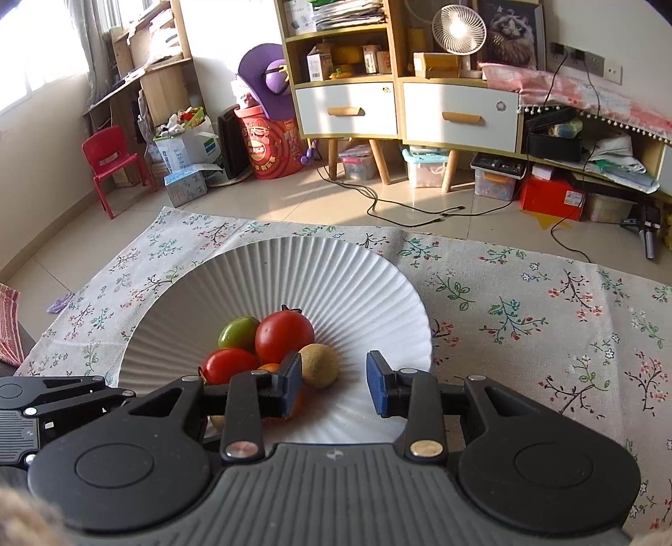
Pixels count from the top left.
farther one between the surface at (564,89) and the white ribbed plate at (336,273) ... the surface at (564,89)
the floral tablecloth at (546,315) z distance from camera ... 20.3 cm
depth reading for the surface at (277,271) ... 24.9 cm
